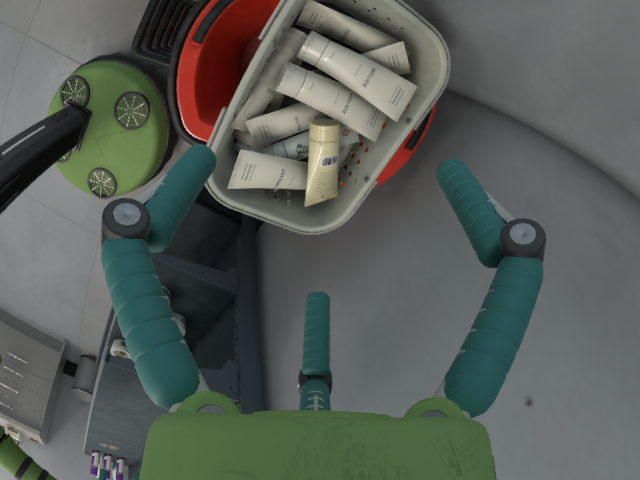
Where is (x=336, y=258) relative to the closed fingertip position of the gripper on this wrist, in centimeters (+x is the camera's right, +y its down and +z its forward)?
(4.0, 5.7, 62.1)

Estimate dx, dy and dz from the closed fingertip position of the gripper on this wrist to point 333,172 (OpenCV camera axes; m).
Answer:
(0.020, -0.098, 0.331)

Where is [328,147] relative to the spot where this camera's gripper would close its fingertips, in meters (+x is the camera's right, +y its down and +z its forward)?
(0.011, -0.126, 0.289)

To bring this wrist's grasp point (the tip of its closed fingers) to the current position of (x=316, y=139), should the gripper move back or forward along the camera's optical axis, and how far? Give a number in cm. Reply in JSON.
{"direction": "forward", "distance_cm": 28.4}

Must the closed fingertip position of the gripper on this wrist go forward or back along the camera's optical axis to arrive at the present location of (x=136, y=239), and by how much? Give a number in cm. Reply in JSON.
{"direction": "back", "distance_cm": 6.5}

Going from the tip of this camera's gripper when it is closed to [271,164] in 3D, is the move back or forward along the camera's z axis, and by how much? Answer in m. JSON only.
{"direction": "forward", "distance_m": 0.296}

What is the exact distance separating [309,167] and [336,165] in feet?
0.146

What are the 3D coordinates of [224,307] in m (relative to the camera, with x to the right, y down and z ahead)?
(-0.332, 0.234, 0.970)

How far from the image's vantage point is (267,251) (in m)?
1.108

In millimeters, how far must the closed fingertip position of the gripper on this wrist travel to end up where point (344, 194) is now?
380

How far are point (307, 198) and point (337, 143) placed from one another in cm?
10.3

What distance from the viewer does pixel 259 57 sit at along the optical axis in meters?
0.311

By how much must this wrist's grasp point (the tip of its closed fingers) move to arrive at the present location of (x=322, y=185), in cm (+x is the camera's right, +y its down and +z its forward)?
(0.2, -7.8, 33.8)

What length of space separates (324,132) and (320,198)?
0.123 meters

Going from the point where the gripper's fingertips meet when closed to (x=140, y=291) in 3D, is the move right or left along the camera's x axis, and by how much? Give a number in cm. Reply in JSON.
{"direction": "left", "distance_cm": 4.2}

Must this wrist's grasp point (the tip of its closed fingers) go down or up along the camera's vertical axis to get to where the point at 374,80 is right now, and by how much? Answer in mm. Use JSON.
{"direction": "up", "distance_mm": 216}

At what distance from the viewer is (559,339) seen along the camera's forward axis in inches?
11.09

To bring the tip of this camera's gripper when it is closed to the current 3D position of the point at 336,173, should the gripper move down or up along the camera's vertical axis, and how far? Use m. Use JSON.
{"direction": "up", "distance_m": 0.099}

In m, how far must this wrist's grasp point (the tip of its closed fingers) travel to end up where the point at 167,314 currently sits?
0.083

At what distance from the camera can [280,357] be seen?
744mm
